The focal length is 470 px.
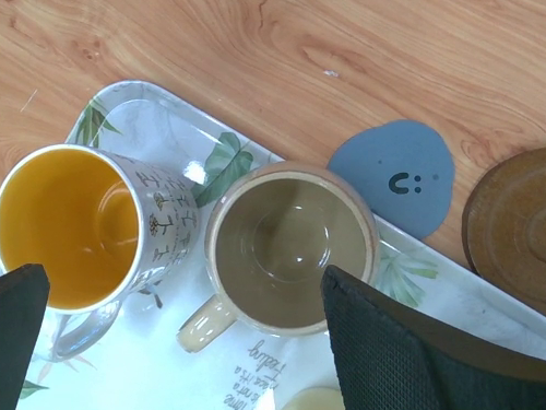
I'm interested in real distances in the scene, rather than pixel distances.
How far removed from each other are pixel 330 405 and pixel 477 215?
0.154 m

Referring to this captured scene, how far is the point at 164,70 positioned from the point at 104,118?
0.193 ft

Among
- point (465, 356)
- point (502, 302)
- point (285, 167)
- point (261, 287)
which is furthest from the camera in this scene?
point (502, 302)

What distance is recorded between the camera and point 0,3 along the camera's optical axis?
356mm

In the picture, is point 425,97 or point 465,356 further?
point 425,97

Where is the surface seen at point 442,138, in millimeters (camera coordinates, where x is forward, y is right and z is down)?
(336, 111, -44)

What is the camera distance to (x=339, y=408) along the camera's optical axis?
0.954ft

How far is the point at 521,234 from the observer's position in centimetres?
32.8

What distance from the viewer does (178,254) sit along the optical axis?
29.4cm

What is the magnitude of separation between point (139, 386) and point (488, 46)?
34.4cm

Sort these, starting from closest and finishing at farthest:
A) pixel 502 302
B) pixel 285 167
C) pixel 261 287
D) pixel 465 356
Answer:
pixel 465 356
pixel 285 167
pixel 261 287
pixel 502 302

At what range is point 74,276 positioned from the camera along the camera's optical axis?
0.874 ft

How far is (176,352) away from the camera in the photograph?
1.135 feet

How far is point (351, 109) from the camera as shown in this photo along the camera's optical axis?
1.115ft

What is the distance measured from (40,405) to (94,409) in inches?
1.89

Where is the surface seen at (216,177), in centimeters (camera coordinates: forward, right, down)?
(34.2, -4.2, -2.0)

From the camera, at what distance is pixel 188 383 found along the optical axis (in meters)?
0.346

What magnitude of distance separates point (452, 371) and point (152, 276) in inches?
8.61

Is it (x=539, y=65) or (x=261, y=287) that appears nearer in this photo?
(x=261, y=287)

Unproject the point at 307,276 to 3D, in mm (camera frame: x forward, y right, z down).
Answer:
(332, 22, 49)

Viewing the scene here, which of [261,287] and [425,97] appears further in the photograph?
[425,97]

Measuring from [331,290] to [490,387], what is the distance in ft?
0.243

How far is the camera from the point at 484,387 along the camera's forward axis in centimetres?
6.8
